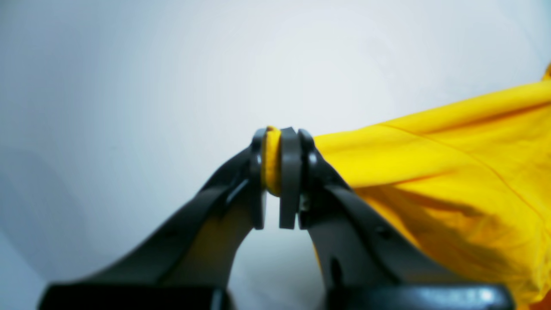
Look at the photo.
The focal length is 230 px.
the spot at (122, 99) depth value: 0.316 m
the spot at (140, 108) depth value: 0.316 m
the spot at (228, 95) depth value: 0.318 m
the spot at (152, 94) depth value: 0.316 m
the spot at (120, 91) depth value: 0.316 m
the spot at (537, 25) depth value: 0.298 m
camera depth of the spot at (131, 179): 0.318 m
